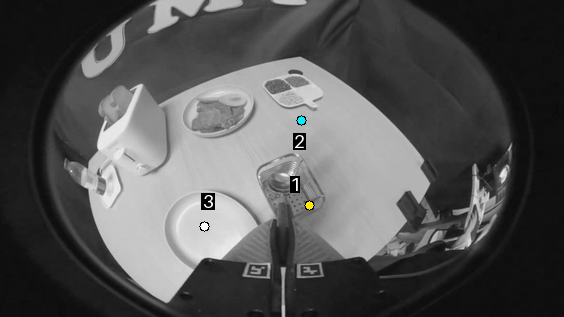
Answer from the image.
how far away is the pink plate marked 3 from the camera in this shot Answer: about 25.9 cm
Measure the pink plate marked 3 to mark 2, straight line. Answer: about 38.3 cm
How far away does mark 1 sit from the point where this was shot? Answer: about 29.2 cm
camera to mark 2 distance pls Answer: about 42.3 cm
